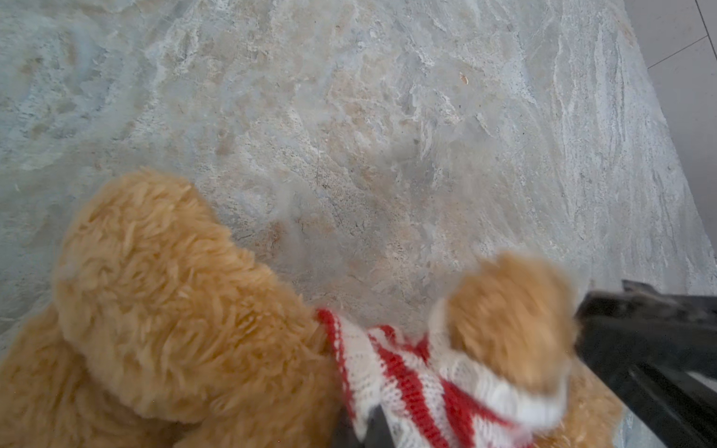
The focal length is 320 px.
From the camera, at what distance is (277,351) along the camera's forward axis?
0.10m

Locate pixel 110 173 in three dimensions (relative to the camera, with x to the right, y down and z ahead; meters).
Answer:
(-0.136, -0.026, 0.175)

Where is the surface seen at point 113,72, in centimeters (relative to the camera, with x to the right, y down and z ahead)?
(-14.1, -8.2, 18.6)

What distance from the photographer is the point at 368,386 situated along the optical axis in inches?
3.52

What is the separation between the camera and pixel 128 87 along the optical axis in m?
0.19

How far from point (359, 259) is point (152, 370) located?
0.472 ft

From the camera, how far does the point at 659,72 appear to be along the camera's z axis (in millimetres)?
482

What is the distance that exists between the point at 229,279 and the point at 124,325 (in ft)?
0.11

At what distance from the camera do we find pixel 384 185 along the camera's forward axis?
24.1 centimetres

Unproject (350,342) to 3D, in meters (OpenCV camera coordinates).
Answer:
(-0.003, 0.035, 0.097)

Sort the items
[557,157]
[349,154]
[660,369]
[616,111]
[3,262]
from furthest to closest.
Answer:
[616,111]
[557,157]
[349,154]
[3,262]
[660,369]

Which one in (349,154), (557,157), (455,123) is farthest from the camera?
(557,157)

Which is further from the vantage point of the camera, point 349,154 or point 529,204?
point 529,204

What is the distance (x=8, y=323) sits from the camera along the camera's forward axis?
0.481 feet

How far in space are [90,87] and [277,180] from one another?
0.362ft

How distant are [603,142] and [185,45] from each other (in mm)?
427

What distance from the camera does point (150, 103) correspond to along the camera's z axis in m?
0.19

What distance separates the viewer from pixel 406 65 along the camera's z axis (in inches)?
10.75

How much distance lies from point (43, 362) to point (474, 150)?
0.30 m

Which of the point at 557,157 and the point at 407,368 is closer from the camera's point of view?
the point at 407,368

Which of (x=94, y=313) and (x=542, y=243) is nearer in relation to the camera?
(x=94, y=313)

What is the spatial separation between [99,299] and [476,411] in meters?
0.13

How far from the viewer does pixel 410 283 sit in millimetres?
234
